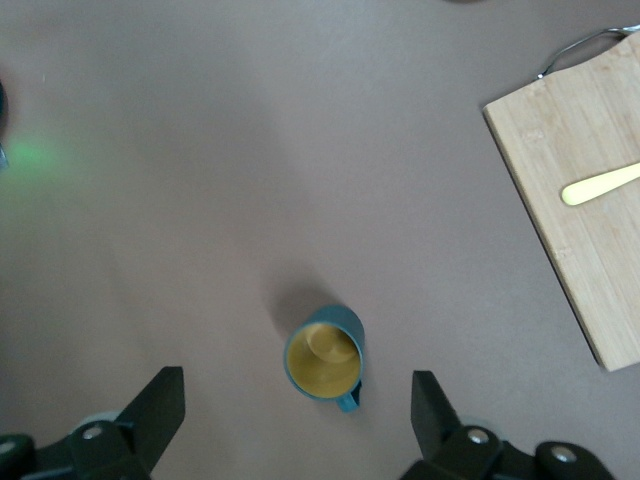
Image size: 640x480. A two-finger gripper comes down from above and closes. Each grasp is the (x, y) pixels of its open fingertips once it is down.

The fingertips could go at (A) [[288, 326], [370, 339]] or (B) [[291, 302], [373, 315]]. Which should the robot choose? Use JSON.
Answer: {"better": "A", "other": "slips"}

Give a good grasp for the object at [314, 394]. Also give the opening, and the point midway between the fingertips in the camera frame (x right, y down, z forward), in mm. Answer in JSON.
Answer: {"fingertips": [[320, 309], [363, 381]], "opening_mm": 90, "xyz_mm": [20, 108, 415]}

